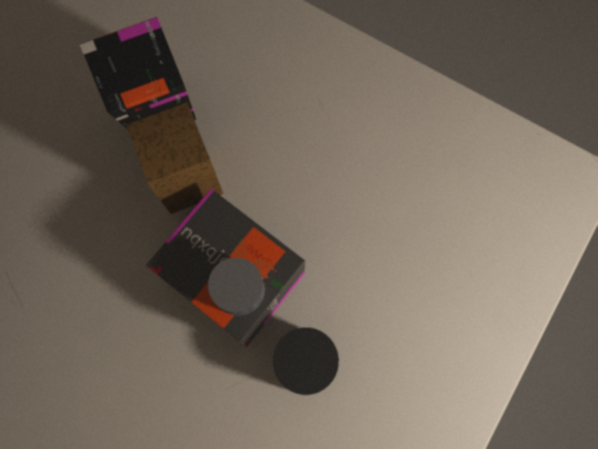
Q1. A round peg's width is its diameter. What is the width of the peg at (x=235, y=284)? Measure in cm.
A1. approx. 3.6 centimeters

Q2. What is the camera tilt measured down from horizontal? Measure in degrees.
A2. approx. 75 deg

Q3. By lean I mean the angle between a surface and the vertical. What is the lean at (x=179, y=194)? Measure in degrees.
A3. approx. 0 deg

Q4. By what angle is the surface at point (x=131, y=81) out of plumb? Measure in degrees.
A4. approx. 74 deg

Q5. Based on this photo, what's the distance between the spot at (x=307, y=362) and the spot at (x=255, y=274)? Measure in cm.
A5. approx. 7.5 centimeters

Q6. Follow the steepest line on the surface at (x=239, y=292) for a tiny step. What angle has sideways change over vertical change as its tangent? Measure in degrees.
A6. approx. 90 deg

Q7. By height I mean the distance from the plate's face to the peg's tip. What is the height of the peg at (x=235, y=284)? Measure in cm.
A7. approx. 2.4 centimeters

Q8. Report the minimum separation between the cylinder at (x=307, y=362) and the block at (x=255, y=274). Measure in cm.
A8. approx. 2.0 centimeters

